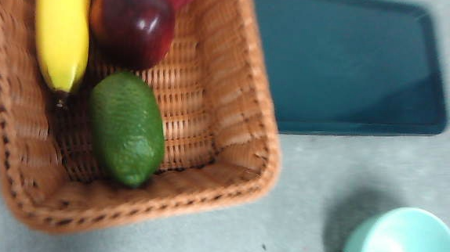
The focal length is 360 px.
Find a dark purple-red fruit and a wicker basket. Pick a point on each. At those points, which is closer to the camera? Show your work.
Dark purple-red fruit: at (132, 27), depth ≈ 25.5 cm
Wicker basket: at (255, 141), depth ≈ 28.7 cm
Comparison: 25.5 < 28.7
Closer: dark purple-red fruit
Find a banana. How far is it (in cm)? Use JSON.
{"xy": [63, 34], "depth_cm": 25.8}
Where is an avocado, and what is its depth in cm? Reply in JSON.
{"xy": [127, 128], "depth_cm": 24.8}
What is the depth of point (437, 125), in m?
0.416
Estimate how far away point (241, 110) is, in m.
0.294
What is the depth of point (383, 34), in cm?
40.9
